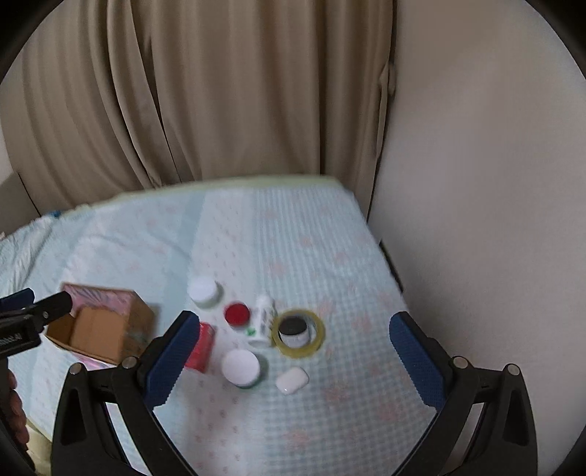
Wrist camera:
[INFO] the white case located at (292, 380)–the wall located at (476, 219) distance (centimeters): 52
[INFO] point (183, 119)–point (425, 251) distance (centimeters): 96
[INFO] point (282, 74)–point (322, 212) distance (centimeters): 50
[INFO] point (290, 199)–point (404, 404) distance (centimeters): 65
[INFO] the wall located at (476, 219) distance from viewpoint (centimeters): 38
